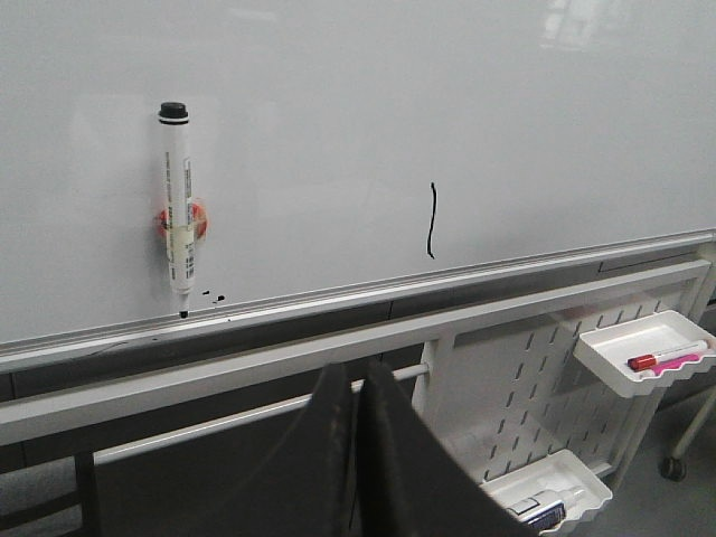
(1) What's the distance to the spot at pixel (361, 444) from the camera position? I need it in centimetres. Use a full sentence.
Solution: In this image, the depth of the spot at pixel (361, 444) is roughly 9.9 cm.
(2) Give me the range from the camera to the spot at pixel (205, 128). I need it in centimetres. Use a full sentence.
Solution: Judging by eye, the spot at pixel (205, 128) is 32.5 cm from the camera.
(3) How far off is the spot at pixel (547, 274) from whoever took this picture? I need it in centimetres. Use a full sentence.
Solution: The spot at pixel (547, 274) has a depth from the camera of 58.5 cm.
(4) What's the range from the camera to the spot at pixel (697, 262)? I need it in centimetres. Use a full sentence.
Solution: The distance from the camera to the spot at pixel (697, 262) is 74.1 cm.
